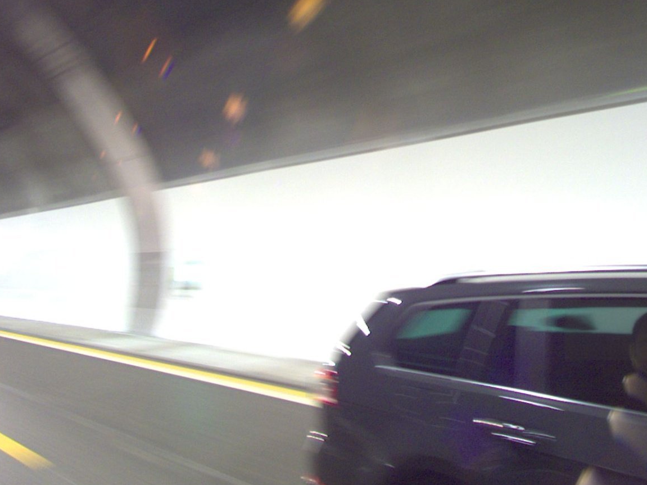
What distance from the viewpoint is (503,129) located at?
21.2 feet

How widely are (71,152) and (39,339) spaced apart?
14.1ft

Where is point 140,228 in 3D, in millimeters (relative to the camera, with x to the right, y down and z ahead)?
(-4020, -299, 12656)

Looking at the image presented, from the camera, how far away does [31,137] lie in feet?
46.8

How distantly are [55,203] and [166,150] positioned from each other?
6058 mm

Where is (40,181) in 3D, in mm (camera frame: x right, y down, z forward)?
(-7529, -1573, 15458)

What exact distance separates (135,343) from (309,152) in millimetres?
4831

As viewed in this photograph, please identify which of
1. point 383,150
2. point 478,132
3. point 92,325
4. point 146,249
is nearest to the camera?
point 478,132

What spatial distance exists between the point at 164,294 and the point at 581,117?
8.95 metres

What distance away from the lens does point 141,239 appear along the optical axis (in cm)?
1273

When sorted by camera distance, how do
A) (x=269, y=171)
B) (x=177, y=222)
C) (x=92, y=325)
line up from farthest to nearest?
(x=92, y=325) → (x=177, y=222) → (x=269, y=171)

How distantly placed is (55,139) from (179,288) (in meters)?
5.04

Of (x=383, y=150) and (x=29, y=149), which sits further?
(x=29, y=149)

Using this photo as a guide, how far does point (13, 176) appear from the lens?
53.6ft

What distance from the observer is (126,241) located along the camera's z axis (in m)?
13.3

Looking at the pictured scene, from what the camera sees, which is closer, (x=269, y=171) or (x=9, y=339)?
(x=269, y=171)

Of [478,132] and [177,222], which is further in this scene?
[177,222]

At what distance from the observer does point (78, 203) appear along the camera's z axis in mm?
14568

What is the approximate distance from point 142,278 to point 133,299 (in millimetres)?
668

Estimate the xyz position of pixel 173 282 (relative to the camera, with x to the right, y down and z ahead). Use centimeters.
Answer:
(-310, 82, 1179)

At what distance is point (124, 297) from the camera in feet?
43.2

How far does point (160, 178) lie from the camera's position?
38.1 ft

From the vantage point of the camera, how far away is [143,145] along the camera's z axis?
11.5 m
